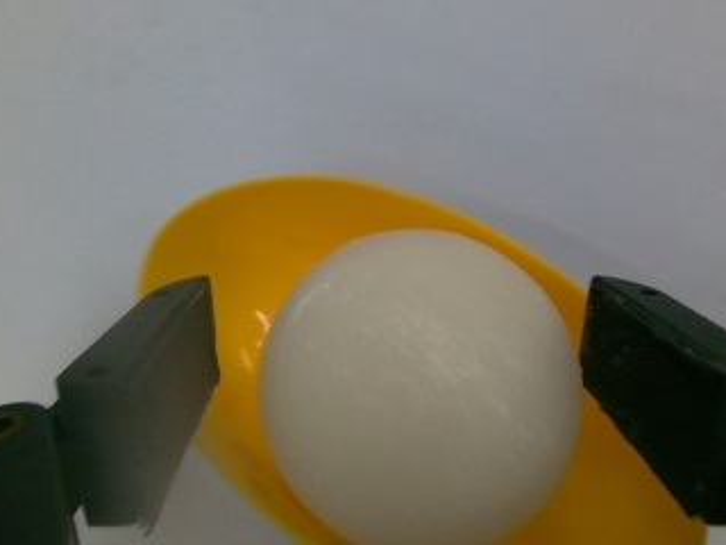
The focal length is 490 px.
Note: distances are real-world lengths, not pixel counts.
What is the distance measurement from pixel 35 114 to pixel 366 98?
0.14m

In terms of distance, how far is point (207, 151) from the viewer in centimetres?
18.8

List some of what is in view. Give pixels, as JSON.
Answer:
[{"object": "white ball", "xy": [418, 384]}, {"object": "yellow bowl", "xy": [250, 244]}]

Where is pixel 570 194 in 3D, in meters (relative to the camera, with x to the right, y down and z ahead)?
(0.072, -0.027, 0.171)

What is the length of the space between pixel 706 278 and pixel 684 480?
11.2 centimetres

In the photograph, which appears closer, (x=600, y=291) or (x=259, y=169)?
(x=600, y=291)

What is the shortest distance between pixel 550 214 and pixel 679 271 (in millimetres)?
44

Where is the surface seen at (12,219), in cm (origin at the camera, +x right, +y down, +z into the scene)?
(-13.3, -2.0, 18.4)

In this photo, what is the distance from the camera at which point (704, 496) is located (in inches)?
2.65

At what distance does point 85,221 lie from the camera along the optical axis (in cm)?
18.2

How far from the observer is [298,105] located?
0.19m

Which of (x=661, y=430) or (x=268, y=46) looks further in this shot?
(x=268, y=46)

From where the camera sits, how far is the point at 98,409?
0.199 feet

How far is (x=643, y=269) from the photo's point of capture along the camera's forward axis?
161mm

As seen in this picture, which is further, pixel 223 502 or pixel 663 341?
pixel 223 502

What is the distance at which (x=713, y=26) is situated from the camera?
191 mm

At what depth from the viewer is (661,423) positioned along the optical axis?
75mm

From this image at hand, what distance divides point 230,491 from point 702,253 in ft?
0.55
